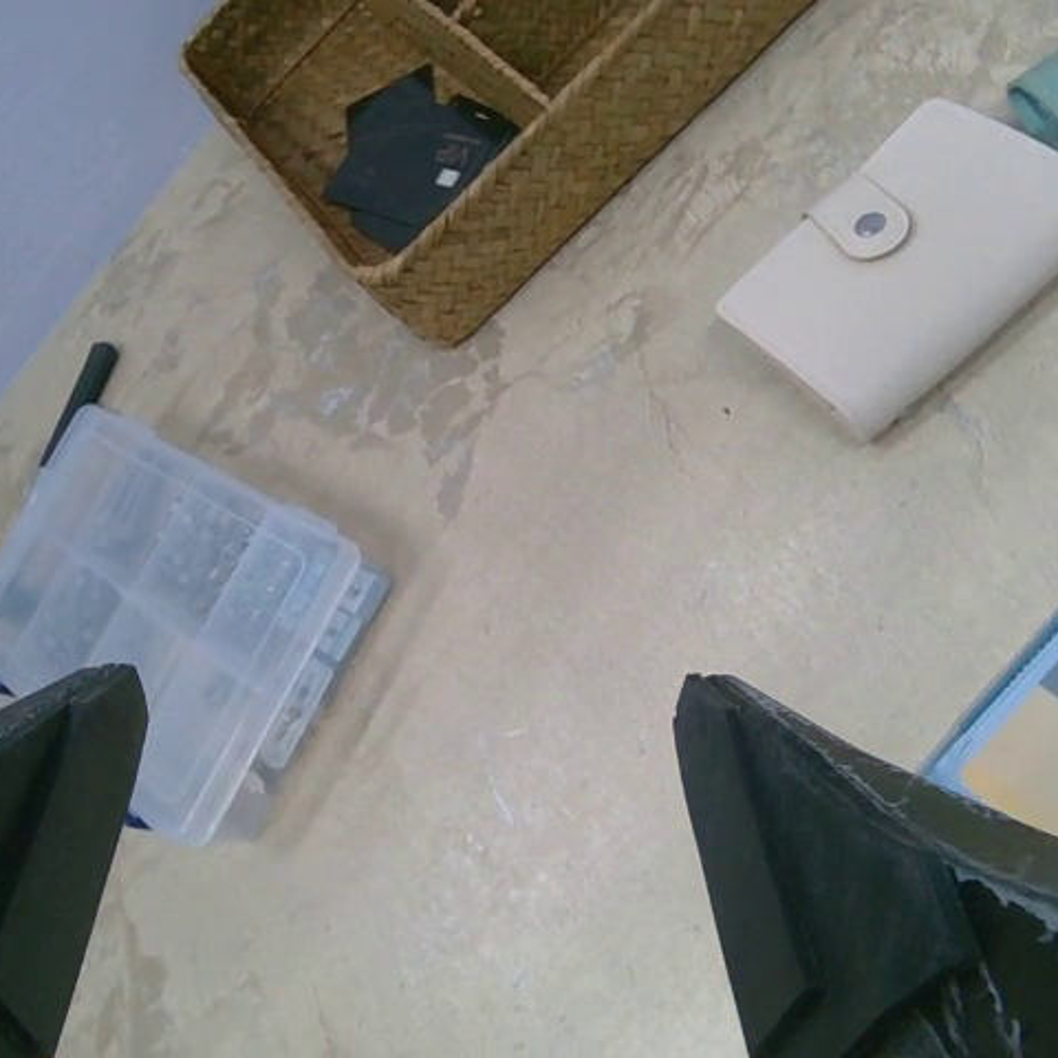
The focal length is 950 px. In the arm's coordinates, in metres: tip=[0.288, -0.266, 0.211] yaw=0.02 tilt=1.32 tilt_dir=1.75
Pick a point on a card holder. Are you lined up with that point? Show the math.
Card holder: at (966, 214)
Going straight down, the gripper lands at: (738, 836)
Error right in the picture ≈ 0.106 m
Error up in the picture ≈ 0.183 m
Picture right, in the arm's axes = (cos(yaw), sin(yaw)) = (cos(0.02), sin(0.02)) = (1.000, 0.020)
Picture up, in the arm's axes = (-sin(yaw), cos(yaw)) = (-0.020, 1.000)
Move = error right * picture right + error up * picture up = 0.106 * (1.000, 0.020) + 0.183 * (-0.020, 1.000) = (0.102, 0.185) m
Target = tip + move = (0.288, -0.266) + (0.102, 0.185) = (0.390, -0.081) m
Length of the move = sqrt(0.102^2 + 0.185^2) = 0.211 m
Lined up (within 0.02 m)? 0.211 >= 0.02, so no
